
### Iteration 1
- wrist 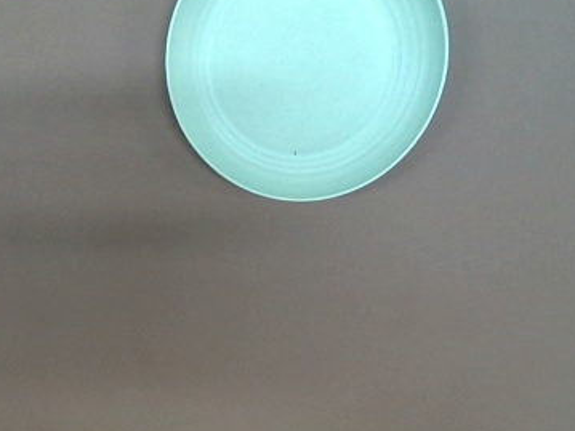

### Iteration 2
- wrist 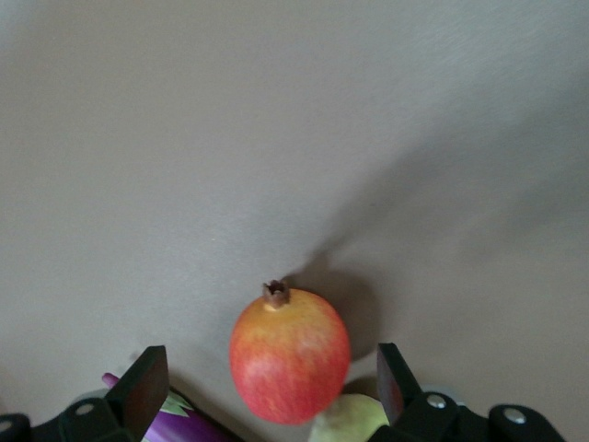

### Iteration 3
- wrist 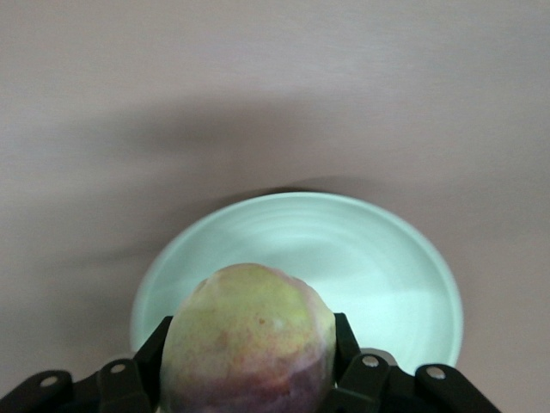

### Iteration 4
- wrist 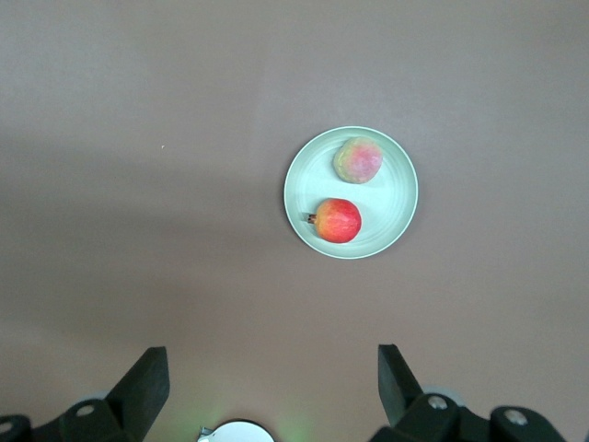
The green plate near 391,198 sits 24.4 inches from the camera.
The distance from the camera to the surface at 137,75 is 23.5 inches.
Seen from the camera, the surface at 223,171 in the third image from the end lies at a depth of 9.9 inches.
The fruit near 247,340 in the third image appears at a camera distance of 4.2 inches.
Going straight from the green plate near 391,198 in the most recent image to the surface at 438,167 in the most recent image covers 3.8 inches.
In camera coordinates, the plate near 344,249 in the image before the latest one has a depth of 9.3 inches.
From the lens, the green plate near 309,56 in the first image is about 20.9 inches away.
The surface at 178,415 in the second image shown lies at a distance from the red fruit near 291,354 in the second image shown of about 6.7 inches.
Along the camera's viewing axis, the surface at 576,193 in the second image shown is 7.5 inches out.
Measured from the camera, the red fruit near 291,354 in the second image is 7.2 inches away.
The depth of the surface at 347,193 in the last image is 24.5 inches.
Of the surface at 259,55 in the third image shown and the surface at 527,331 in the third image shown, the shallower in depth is the surface at 259,55 in the third image shown.
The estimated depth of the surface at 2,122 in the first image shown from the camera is 21.5 inches.
